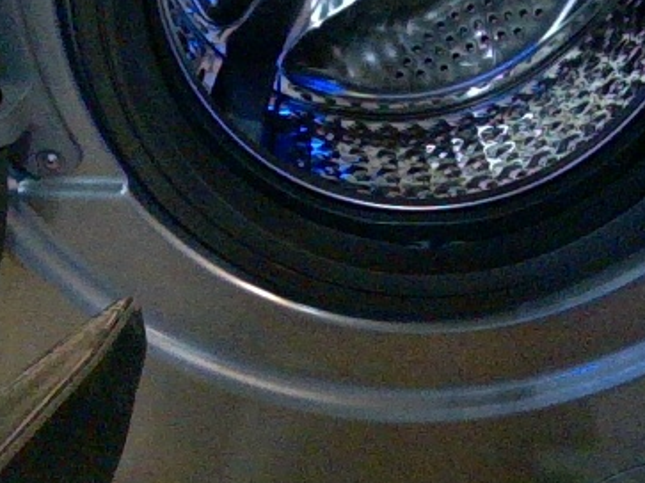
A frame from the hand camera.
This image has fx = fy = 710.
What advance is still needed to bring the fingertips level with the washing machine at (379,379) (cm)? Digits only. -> 26.2
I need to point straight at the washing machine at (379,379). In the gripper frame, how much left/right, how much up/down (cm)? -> right: 0.4 / down: 26.7
